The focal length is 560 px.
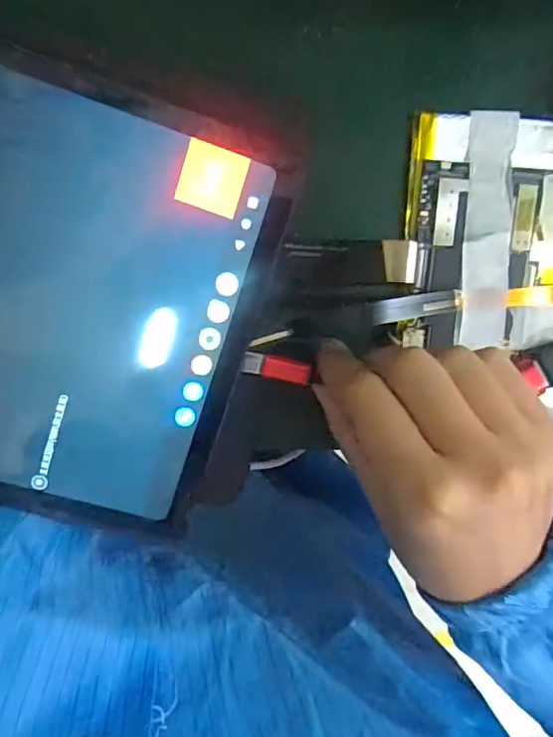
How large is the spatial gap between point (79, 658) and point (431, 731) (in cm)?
11.4

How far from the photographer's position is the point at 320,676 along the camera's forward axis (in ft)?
0.621

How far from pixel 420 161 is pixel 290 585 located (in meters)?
0.180

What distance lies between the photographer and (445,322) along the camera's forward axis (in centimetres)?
23.2

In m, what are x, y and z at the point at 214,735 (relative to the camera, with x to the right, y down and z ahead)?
(-0.018, 0.108, 0.165)

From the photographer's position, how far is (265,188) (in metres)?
0.189

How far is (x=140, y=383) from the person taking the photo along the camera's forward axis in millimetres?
218

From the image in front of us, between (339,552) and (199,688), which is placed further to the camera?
(339,552)

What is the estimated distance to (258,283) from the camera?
0.198 metres

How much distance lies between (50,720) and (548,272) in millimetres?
236

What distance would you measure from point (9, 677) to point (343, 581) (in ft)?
0.452

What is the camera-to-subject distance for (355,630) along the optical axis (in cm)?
22.1

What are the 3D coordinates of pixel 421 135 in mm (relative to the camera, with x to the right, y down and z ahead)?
(56, -91, 218)

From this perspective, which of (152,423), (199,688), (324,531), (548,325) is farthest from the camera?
(324,531)

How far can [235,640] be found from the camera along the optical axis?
7.70 inches

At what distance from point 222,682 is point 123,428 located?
0.313 ft

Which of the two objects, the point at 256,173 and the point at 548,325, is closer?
the point at 256,173

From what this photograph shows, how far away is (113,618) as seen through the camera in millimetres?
185

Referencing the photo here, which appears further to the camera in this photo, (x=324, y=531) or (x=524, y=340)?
(x=324, y=531)

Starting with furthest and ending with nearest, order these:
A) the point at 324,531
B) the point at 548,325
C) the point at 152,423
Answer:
1. the point at 324,531
2. the point at 548,325
3. the point at 152,423

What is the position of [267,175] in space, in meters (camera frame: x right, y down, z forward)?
(-0.003, -0.065, 0.188)

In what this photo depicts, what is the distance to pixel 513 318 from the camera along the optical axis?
0.768ft

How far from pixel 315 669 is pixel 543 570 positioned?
8.5cm
